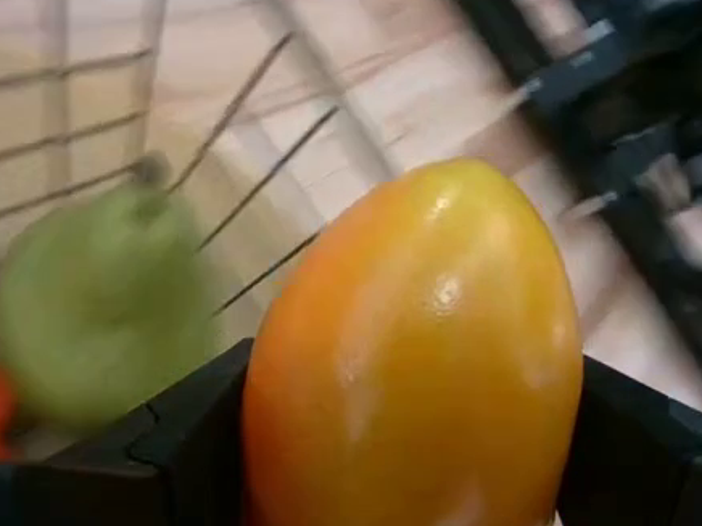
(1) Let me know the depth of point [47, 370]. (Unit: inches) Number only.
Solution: 5.9
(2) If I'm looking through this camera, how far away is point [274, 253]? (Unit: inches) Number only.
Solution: 10.7
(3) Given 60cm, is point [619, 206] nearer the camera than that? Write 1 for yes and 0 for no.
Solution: 1
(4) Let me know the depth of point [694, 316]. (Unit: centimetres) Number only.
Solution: 45.5
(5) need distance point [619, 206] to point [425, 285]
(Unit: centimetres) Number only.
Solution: 43.3
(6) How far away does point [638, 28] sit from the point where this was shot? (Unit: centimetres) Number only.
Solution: 39.8
